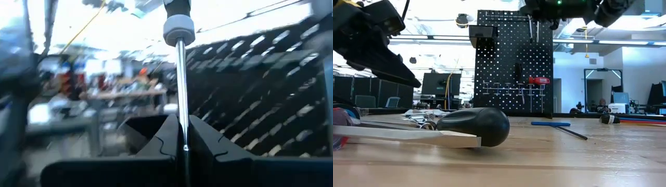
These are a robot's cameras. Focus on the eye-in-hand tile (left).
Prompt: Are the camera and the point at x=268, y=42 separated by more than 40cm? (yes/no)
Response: no

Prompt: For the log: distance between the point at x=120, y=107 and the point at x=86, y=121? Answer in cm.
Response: approx. 199.8cm

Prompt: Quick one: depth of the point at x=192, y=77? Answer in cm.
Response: approx. 29.2cm

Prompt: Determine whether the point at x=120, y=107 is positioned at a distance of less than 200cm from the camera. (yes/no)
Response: no

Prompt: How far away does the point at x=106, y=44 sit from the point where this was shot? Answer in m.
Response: approx. 3.772m

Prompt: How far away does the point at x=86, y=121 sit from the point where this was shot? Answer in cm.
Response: approx. 84.6cm

